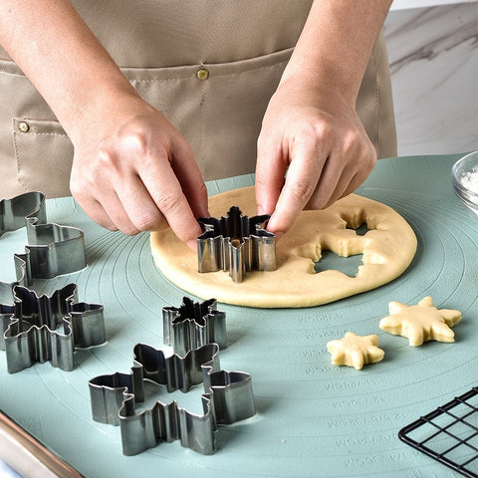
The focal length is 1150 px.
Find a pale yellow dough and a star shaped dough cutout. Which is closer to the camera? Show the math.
Pale yellow dough: pixel (298, 255), depth ≈ 112.2 cm
Star shaped dough cutout: pixel (420, 322), depth ≈ 98.0 cm
Comparison: 98.0 < 112.2
Answer: star shaped dough cutout
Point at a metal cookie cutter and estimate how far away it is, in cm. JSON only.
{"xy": [172, 417], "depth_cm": 88.0}
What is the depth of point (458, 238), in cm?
114.2
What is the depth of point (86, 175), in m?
1.080
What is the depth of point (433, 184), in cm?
126.7
